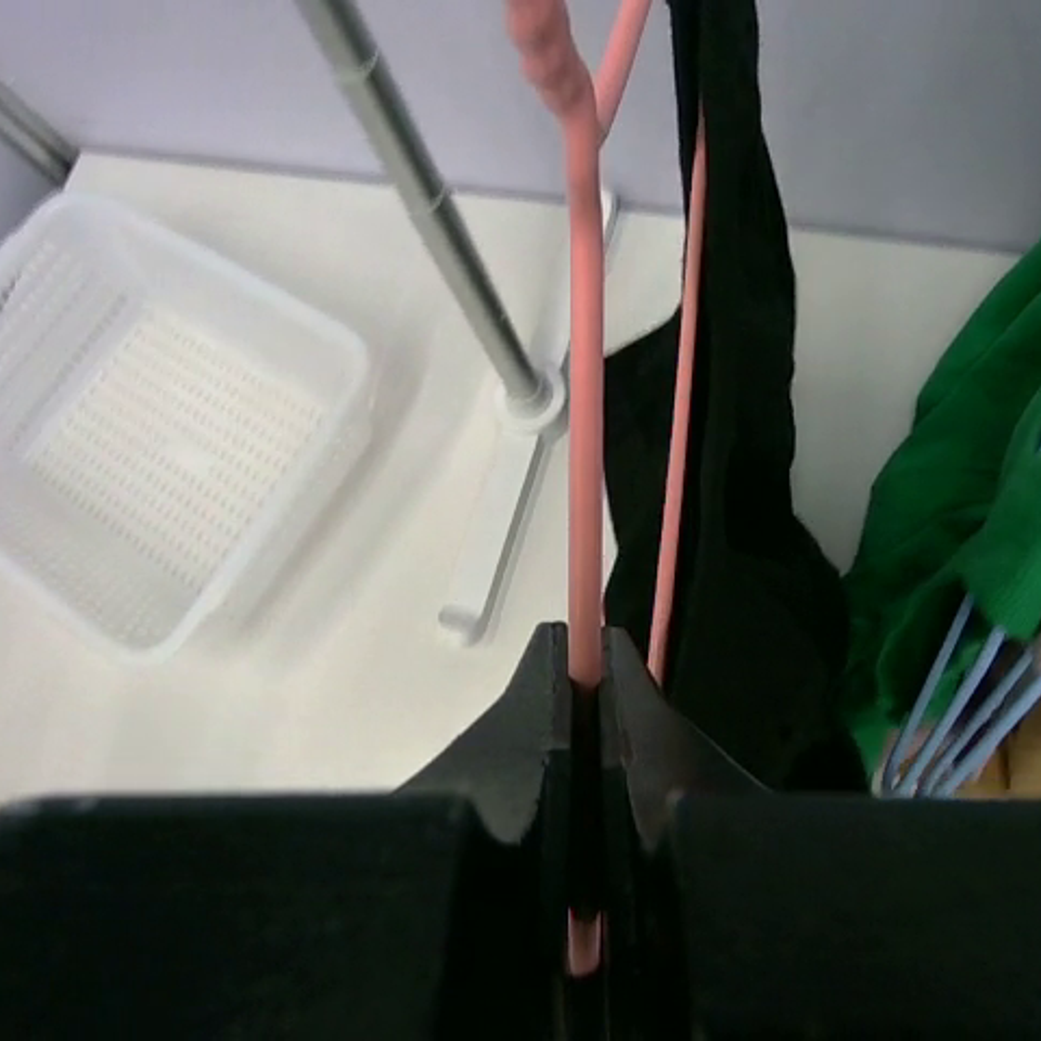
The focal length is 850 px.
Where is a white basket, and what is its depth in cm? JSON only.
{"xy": [133, 417], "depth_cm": 70.6}
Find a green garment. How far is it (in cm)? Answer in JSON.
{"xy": [994, 519], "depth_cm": 24.9}
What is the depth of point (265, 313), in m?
0.611
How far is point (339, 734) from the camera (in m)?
0.596
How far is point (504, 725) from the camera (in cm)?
9.6
